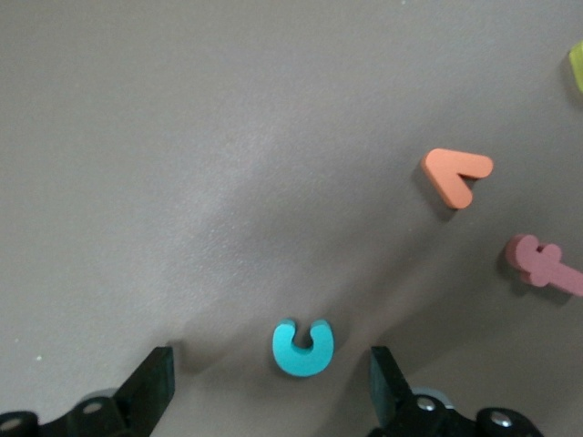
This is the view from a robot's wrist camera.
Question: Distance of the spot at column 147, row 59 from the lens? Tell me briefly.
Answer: 15.1 cm, roughly.

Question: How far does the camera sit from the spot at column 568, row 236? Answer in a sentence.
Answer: That's 14.1 cm.

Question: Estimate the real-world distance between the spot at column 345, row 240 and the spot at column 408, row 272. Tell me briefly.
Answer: 2.9 cm

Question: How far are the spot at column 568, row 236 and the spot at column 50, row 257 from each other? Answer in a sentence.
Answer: That's roughly 21.9 cm.

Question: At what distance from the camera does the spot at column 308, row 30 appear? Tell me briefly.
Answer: Estimated at 14.6 cm.

